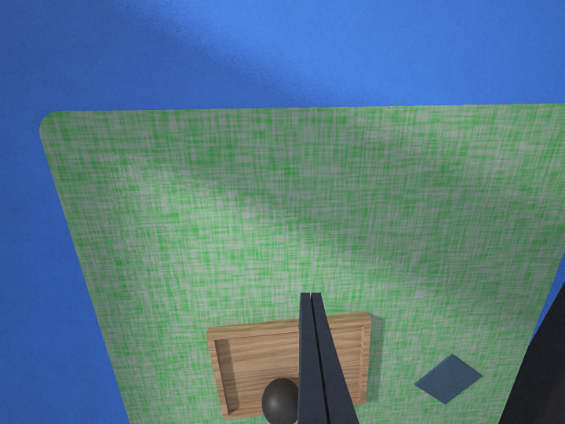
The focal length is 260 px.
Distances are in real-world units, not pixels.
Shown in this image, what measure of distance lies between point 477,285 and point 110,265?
0.33 metres

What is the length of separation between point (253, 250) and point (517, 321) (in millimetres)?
283

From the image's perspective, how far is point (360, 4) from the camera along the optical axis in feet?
0.57

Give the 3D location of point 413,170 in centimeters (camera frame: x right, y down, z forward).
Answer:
(10.5, -3.3, 21.2)

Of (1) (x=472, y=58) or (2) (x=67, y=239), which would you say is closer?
(1) (x=472, y=58)

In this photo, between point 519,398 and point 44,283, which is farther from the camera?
point 519,398

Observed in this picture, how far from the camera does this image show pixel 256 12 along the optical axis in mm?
170

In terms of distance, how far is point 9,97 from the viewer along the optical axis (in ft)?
0.58

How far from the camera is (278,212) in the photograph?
21.6cm

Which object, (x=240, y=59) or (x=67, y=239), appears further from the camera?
(x=67, y=239)

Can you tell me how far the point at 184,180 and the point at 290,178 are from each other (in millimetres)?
81

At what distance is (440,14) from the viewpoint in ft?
0.58

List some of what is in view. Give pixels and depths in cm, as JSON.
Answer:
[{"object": "ball", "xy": [280, 401], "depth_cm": 24.2}, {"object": "tile", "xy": [448, 379], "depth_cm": 29.3}, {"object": "tray", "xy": [277, 357], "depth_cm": 26.5}]

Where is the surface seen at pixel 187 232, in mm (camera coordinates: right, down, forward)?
(-77, 17, 217)

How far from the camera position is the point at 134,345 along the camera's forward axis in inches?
9.91

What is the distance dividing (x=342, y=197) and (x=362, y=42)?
0.11 meters

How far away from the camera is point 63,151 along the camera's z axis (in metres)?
0.19

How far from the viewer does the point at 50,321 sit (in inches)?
9.37
